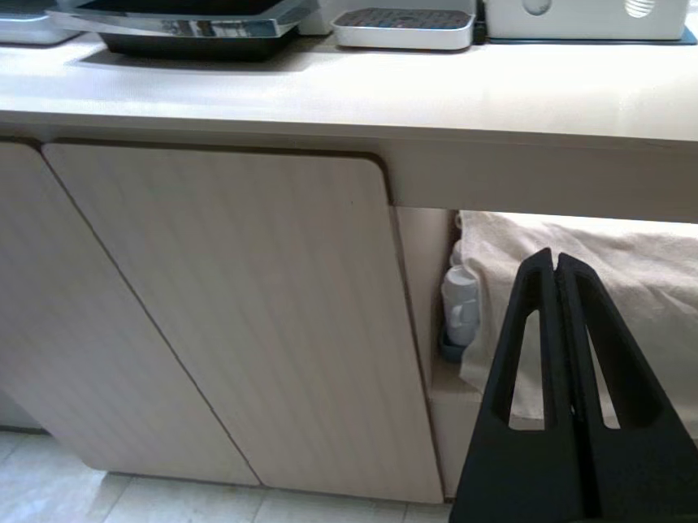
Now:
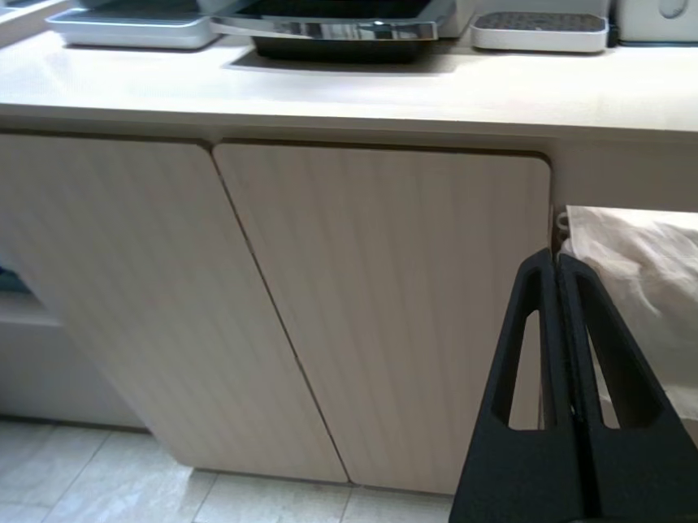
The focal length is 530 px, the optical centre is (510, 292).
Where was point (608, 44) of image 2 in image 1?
[473, 41]
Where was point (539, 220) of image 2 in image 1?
[380, 223]
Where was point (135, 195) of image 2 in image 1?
out of view
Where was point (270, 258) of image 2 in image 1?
[129, 261]
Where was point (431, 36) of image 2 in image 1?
[275, 33]
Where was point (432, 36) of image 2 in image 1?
[276, 33]
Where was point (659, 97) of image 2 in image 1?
[500, 97]
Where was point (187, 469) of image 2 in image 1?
[100, 473]
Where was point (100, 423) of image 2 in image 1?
[16, 426]
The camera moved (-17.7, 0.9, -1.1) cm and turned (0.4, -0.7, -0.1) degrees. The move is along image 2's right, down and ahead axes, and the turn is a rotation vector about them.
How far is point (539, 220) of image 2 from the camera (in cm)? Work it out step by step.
Match in image 1: (380, 223)
Lens distortion: small
With the camera's turn undone = (380, 223) rotated by (-0.4, 0.7, 0.1) degrees = (387, 227)
Disparity in x = 387 - 539 = -152 px
Pixels from centre = 387 - 510 = -123 px
Depth = (focal length · move right - pixels from centre · move ahead) / disparity = (530 · (-17.7) - (-123) · (-1.1)) / (-152) = (-9381 - 135.3) / (-152) = -9516.3 / (-152) = 62.6 cm
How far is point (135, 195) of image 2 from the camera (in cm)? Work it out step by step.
Match in image 1: out of view, so can't triangulate
Depth ≈ 68.2 cm
